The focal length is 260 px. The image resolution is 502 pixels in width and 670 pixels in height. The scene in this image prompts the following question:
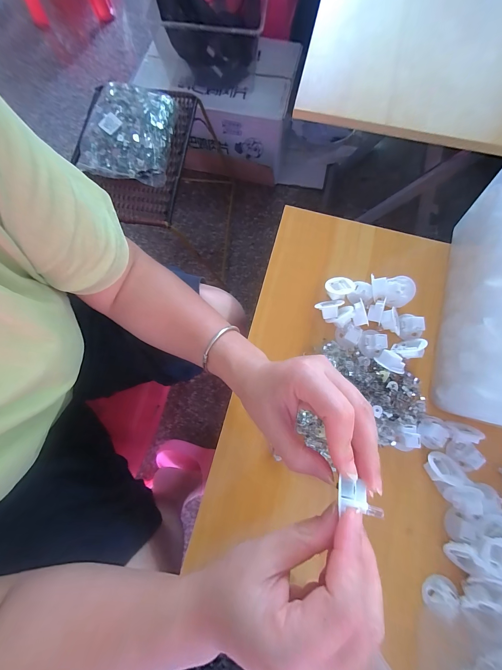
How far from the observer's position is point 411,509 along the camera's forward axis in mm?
268

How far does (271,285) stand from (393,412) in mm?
203

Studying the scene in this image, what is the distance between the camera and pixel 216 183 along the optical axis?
931 mm

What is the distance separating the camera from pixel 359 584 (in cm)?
12.6

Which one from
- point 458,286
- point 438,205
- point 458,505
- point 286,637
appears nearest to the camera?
point 286,637

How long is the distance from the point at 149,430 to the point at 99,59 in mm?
2073

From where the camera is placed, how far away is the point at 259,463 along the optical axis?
0.274 m

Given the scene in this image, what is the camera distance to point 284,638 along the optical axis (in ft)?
0.395

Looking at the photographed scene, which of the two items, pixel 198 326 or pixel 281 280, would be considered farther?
pixel 281 280

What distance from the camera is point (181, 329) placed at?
0.879 ft

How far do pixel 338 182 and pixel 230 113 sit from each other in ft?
1.466

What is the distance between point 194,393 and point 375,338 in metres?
0.611

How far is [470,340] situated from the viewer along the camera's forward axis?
26.0cm

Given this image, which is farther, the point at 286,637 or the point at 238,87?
the point at 238,87

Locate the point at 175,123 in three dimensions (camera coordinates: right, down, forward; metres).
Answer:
(-0.184, -0.514, 0.636)

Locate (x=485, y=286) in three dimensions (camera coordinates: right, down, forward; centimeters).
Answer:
(22.6, -4.6, 25.2)

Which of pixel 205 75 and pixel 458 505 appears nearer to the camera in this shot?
pixel 458 505

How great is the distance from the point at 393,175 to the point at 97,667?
1.250 metres

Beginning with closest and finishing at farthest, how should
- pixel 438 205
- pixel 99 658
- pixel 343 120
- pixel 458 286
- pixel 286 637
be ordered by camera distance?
pixel 286 637 < pixel 99 658 < pixel 458 286 < pixel 343 120 < pixel 438 205

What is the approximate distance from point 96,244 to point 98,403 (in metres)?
0.349

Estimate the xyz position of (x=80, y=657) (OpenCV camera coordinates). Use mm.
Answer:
(-115, 219, 178)

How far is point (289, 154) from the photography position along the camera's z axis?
0.977 meters

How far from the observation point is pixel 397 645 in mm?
232
